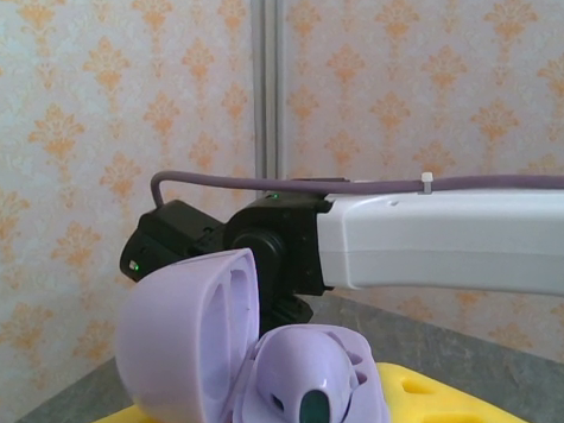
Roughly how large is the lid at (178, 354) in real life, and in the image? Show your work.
True span ≈ 2.5 cm
Edges: (157, 420), (212, 254)
Apparent span = √((212 − 157)² + (420 − 254)²) = 175 px
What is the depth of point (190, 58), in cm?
60.3
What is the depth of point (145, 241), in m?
0.337
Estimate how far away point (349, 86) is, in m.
0.679
